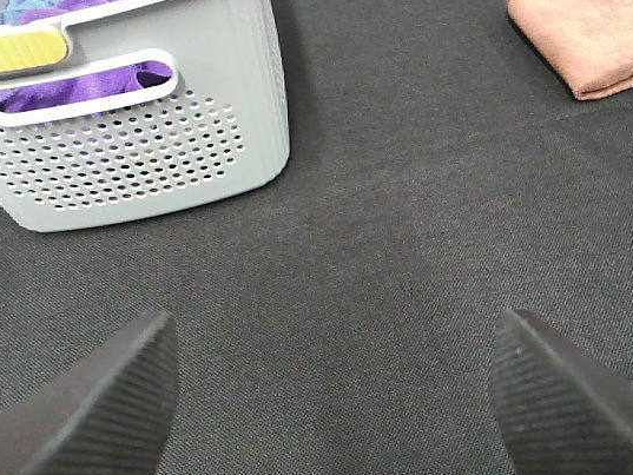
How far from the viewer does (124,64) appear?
1.147 feet

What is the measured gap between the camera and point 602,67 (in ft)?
1.61

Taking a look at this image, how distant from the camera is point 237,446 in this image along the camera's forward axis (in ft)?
1.18

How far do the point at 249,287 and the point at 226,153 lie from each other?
0.10 m

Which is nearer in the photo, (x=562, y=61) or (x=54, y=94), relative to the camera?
(x=54, y=94)

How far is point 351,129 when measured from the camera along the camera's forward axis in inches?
19.95

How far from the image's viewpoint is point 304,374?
14.92 inches

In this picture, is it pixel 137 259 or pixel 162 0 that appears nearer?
pixel 162 0

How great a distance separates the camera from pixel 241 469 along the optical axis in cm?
35.0

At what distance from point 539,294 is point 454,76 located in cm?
23.5

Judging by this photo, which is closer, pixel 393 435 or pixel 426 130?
pixel 393 435

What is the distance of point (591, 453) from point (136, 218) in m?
0.43

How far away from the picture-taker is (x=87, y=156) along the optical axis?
1.307ft

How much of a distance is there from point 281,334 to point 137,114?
173 mm

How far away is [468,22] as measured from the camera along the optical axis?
22.70 inches

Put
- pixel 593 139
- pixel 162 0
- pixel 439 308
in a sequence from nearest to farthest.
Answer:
pixel 162 0 < pixel 439 308 < pixel 593 139

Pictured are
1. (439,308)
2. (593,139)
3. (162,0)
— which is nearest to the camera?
(162,0)

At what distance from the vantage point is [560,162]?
1.492ft

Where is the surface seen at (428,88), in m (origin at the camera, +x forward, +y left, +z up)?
(0.525, -0.103, 0.137)

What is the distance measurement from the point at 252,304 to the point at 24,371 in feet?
0.52

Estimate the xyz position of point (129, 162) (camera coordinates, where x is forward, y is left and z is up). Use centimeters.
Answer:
(41.2, 13.1, 5.3)

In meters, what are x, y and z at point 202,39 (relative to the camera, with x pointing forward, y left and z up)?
(0.350, 0.070, 0.121)

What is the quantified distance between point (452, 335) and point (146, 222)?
0.25 m
